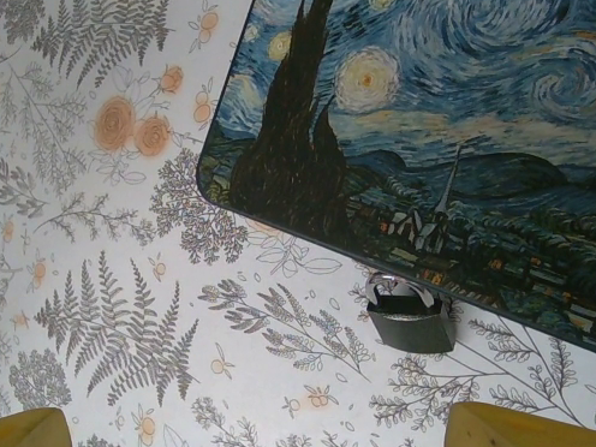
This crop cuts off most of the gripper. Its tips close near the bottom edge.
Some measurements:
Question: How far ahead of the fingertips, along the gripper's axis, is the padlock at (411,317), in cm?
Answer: Approximately 9.2 cm.

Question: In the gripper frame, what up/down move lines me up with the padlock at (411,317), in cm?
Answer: Down: 3.5 cm.

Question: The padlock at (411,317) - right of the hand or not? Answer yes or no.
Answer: Yes.

